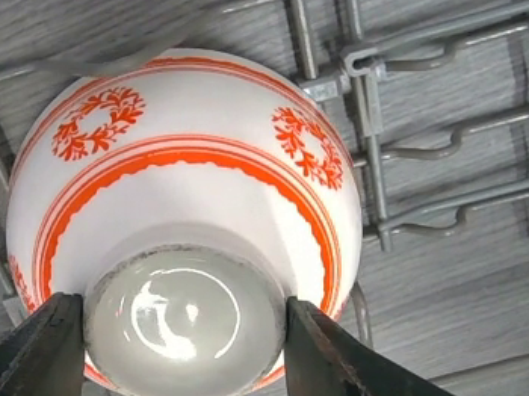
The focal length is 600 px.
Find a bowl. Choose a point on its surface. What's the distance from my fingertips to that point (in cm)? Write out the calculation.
Where the fingertips would meet: pixel (184, 307), depth ≈ 14.9 cm
Bowl: pixel (185, 197), depth ≈ 13.9 cm
Ahead = object depth - fingertip depth = 13.9 - 14.9 = -1.0 cm
Right of the fingertips ≈ 0.0 cm
Down from the fingertips ≈ -2.7 cm
Straight-line distance = √(ahead² + right² + down²) = √((-1.0)² + 0.0² + (-2.7)²) = 2.9 cm
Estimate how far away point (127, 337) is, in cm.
13.9
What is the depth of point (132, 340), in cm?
13.9
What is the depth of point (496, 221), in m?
0.212
